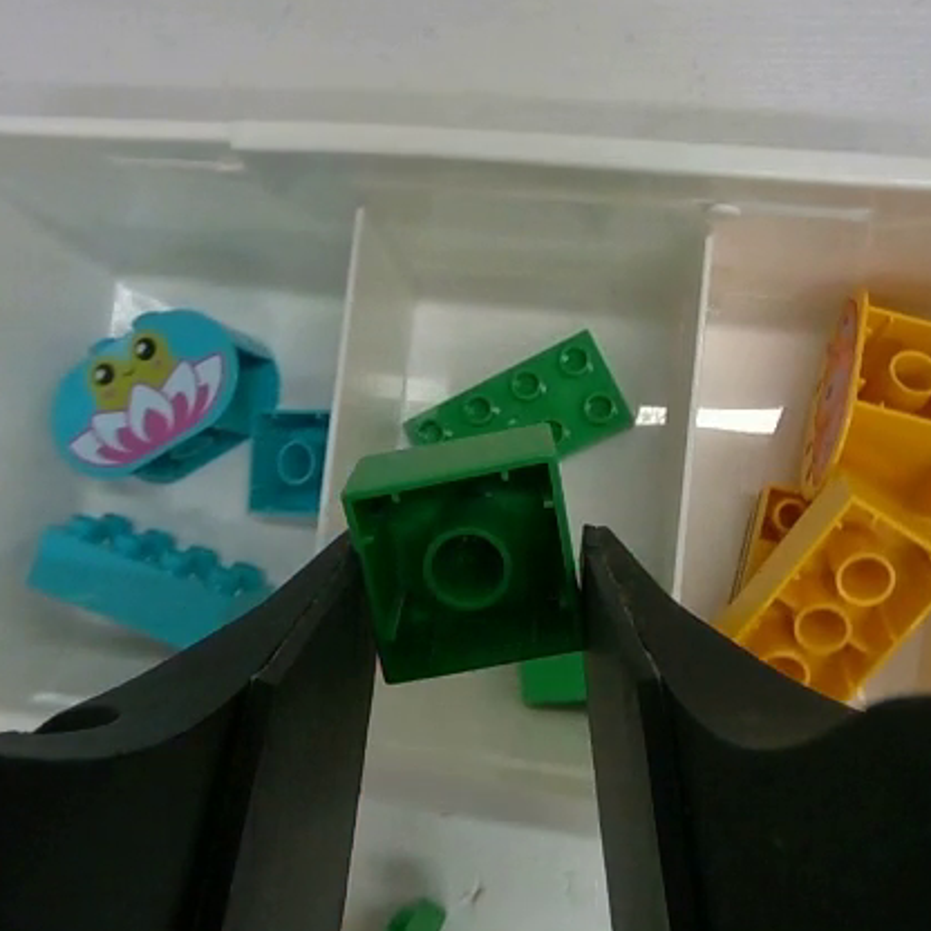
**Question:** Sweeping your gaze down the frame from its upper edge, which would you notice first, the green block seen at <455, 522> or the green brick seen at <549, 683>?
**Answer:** the green block

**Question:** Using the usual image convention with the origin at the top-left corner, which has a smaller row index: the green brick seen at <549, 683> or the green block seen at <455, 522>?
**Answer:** the green block

